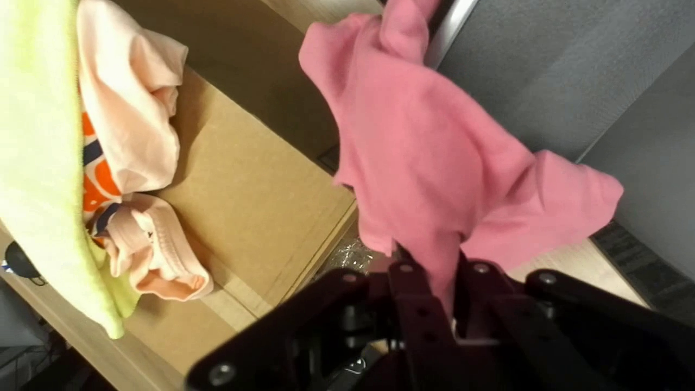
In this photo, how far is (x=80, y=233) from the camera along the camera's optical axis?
1.110ft

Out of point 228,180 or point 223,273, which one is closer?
point 228,180

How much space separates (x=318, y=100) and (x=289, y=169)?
109 millimetres

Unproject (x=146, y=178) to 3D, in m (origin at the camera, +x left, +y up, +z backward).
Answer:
(0.172, 0.016, -0.339)

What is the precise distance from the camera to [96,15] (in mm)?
283

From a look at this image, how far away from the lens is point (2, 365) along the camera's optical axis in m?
2.360

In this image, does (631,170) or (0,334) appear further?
(0,334)

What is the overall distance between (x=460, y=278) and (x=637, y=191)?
62.8 centimetres

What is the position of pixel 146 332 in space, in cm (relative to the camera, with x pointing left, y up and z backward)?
(24.2, -16.1, -47.7)

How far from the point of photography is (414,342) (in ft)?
0.284

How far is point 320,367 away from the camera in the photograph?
0.113 meters

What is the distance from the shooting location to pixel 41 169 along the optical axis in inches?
12.36

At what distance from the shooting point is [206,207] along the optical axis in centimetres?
35.9

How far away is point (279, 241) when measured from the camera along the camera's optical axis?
34.5 centimetres

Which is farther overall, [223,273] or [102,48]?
[223,273]

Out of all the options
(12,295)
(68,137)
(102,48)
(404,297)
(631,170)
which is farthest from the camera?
(12,295)

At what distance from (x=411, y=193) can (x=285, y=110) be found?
22.3 cm

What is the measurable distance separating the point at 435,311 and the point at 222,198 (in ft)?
0.933

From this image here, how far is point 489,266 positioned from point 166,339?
17.82 inches

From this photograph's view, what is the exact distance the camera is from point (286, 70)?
408 millimetres

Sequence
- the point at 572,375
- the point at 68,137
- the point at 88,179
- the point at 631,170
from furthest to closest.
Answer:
the point at 631,170 > the point at 88,179 > the point at 68,137 > the point at 572,375

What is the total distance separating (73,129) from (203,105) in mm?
99

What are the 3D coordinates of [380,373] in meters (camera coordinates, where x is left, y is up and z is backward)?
(-0.007, -0.038, -0.087)
